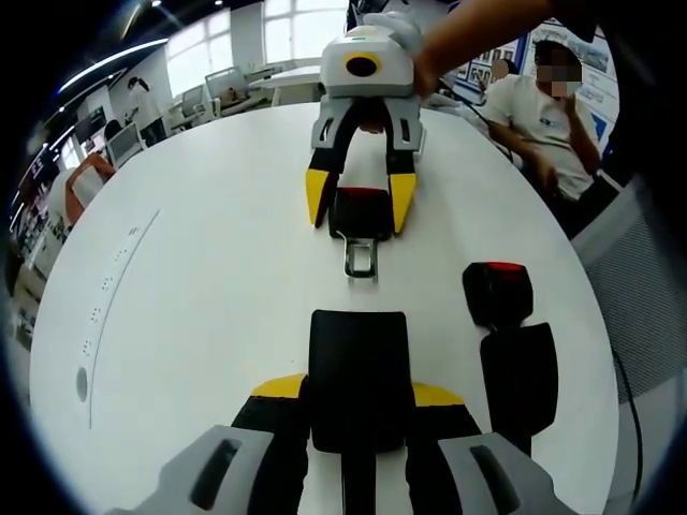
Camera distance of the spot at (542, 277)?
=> 17.1 centimetres.
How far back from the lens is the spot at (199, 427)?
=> 9.6 centimetres.
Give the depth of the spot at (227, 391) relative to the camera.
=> 11.3 centimetres.
